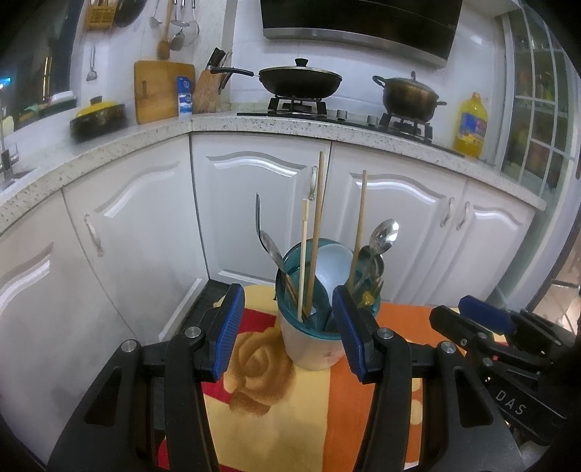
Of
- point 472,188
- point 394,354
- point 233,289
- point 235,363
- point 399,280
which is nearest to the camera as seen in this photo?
point 394,354

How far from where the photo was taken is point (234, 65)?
0.925 meters

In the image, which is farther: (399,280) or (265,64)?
(265,64)

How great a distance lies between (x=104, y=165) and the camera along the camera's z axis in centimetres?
33.9

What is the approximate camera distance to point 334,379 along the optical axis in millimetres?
258

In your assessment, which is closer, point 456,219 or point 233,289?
point 233,289

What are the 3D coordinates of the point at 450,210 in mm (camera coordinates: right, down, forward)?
(519, -86, 571)

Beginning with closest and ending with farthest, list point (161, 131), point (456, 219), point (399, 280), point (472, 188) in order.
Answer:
1. point (161, 131)
2. point (472, 188)
3. point (456, 219)
4. point (399, 280)

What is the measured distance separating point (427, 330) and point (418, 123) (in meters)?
0.734

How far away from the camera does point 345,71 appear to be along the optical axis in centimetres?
85.9

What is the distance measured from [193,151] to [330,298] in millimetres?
644

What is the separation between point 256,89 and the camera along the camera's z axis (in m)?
1.003

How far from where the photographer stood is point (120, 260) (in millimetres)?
447

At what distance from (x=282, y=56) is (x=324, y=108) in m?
0.458

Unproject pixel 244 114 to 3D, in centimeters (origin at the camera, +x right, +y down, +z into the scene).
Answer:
(-13.5, -39.0, 62.6)

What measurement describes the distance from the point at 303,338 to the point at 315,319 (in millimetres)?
67

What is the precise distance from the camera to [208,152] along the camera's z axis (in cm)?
65.5

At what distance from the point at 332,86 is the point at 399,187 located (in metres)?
0.452

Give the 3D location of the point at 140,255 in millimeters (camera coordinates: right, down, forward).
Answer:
(-405, 48, 525)

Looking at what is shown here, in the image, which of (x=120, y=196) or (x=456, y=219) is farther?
(x=456, y=219)

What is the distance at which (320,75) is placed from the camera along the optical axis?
608mm

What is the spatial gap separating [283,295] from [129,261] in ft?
1.577

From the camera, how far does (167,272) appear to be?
67.2 cm
